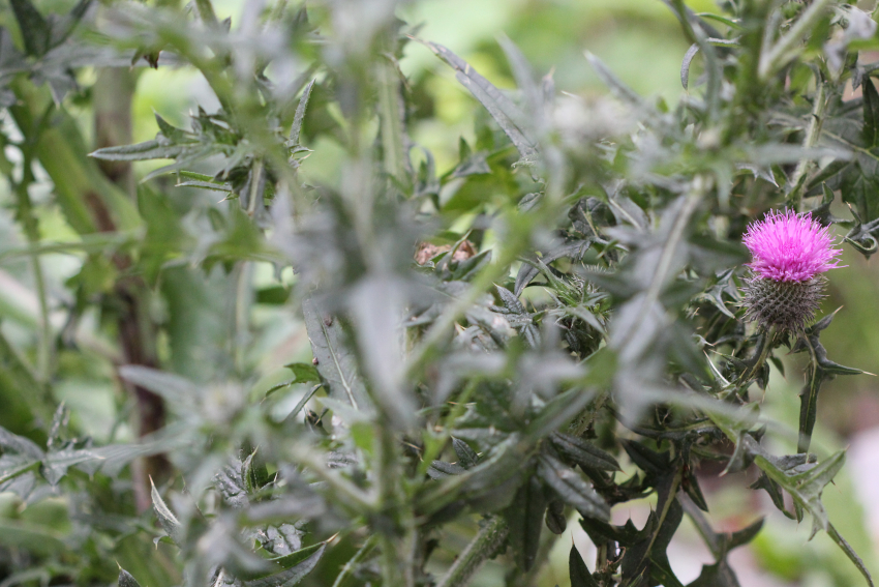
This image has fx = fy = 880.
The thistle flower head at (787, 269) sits 26 cm from the camera.
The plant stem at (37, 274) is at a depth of 38 cm.
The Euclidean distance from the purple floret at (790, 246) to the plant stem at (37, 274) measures 31 cm.
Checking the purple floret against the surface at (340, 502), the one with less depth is the surface at (340, 502).
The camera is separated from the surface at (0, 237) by 48 cm.
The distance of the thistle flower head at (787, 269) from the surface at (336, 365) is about 14 cm.
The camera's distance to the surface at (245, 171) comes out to 24 cm.
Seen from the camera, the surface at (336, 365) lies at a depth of 24 cm.
